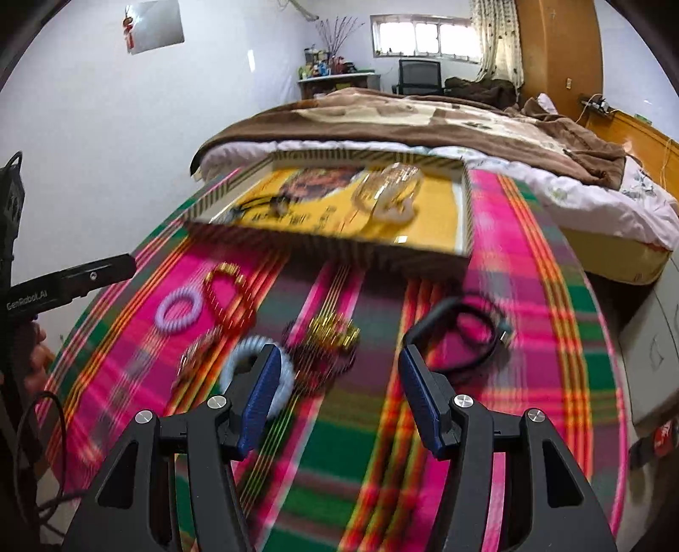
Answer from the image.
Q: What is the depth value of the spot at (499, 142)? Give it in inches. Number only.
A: 26.6
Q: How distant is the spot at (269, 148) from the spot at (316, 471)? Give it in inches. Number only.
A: 31.4
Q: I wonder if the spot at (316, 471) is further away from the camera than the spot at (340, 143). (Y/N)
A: N
